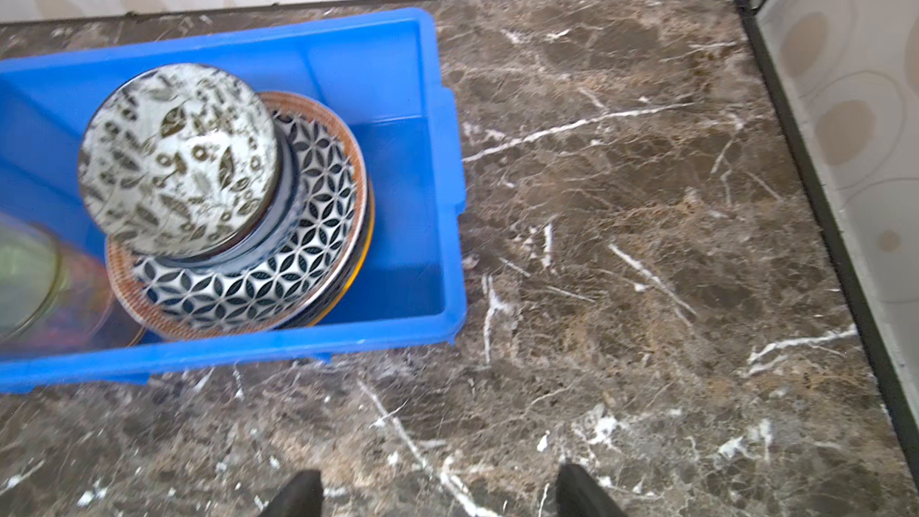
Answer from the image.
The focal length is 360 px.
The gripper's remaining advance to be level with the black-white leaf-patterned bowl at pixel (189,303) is 17.9 cm.
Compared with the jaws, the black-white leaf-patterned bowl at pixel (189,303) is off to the left.
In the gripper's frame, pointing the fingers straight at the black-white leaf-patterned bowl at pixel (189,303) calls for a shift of 19.0 cm to the left and 5.0 cm down.
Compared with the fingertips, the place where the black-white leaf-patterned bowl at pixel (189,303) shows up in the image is higher.
